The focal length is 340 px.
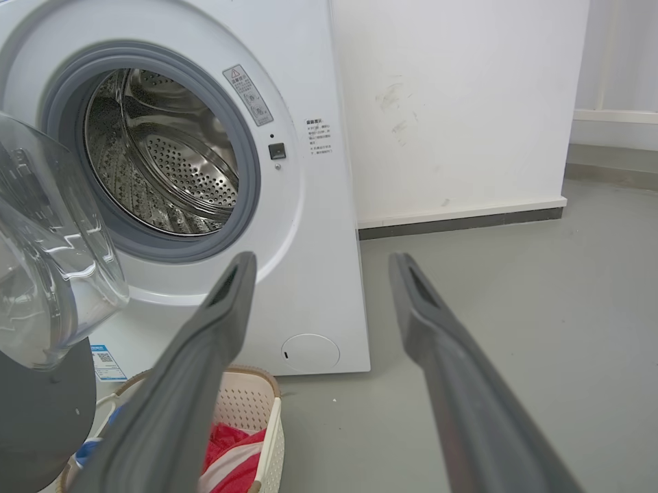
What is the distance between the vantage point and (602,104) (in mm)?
1307

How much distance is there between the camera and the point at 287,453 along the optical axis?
599 millimetres

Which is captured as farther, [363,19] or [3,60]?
[363,19]

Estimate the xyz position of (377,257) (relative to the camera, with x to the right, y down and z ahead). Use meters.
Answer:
(0.152, 0.036, 1.099)

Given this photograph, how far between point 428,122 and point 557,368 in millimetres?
713

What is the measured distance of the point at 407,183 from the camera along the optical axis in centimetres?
110.7

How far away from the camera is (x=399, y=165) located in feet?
3.545

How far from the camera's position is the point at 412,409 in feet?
2.106

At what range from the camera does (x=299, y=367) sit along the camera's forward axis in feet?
2.260

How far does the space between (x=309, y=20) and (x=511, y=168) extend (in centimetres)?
89.4

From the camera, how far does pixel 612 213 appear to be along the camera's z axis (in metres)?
1.123

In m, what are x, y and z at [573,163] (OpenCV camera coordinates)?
(0.975, -0.334, 1.371)

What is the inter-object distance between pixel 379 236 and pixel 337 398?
641 mm

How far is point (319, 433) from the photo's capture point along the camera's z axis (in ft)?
2.055

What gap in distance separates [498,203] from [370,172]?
0.430 meters

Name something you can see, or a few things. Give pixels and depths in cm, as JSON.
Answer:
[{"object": "cream basket", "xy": [272, 418], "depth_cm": 46.9}]

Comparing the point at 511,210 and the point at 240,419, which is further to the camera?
the point at 511,210

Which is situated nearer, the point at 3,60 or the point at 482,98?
the point at 3,60
